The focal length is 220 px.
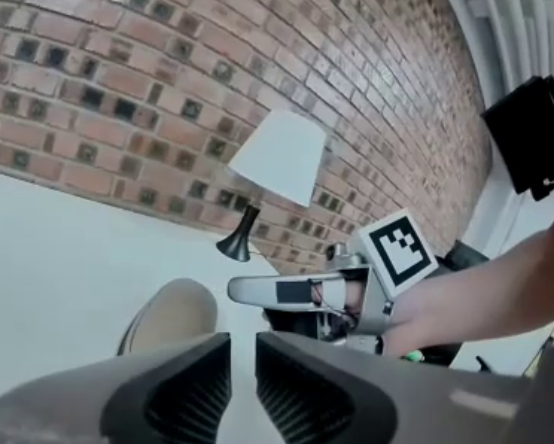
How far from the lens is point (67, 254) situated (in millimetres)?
250

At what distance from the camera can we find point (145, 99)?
407mm

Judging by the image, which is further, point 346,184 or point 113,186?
point 346,184

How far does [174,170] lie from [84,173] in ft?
0.721

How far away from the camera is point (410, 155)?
1020 mm

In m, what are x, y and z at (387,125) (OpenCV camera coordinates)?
(0.461, -0.384, 0.856)

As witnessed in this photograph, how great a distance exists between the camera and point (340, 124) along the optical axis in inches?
28.50

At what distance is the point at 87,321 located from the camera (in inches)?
7.40

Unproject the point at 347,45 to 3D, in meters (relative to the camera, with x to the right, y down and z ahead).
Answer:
(0.250, -0.566, 0.620)

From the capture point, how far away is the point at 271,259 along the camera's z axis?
80.2 centimetres

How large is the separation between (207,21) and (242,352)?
0.669 meters

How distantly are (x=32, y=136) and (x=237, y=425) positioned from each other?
63.6 centimetres

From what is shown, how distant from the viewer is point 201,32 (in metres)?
0.407

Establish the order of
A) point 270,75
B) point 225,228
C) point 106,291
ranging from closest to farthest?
1. point 106,291
2. point 270,75
3. point 225,228

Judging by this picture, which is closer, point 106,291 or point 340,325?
point 340,325

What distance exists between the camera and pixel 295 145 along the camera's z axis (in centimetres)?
45.4

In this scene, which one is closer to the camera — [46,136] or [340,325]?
[340,325]

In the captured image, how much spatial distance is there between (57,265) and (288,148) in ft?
1.485

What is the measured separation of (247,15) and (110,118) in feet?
1.383

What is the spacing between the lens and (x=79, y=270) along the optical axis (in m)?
0.241

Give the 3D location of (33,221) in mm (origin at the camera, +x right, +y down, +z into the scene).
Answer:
(-405, 1, 247)

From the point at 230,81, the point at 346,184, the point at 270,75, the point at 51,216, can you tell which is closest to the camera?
the point at 51,216

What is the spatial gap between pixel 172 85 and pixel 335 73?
502mm
